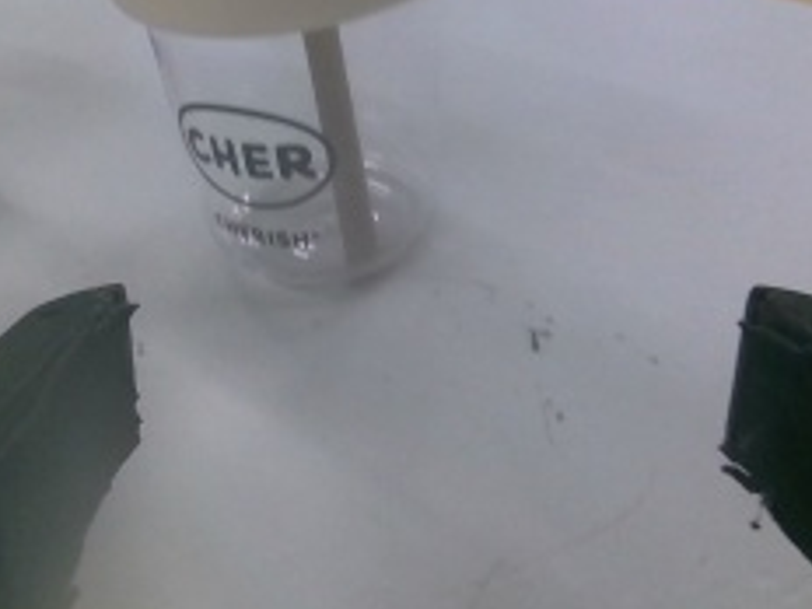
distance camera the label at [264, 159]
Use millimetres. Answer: I'd estimate 181 millimetres.
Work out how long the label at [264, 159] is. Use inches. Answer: Best guess, 1.4 inches.
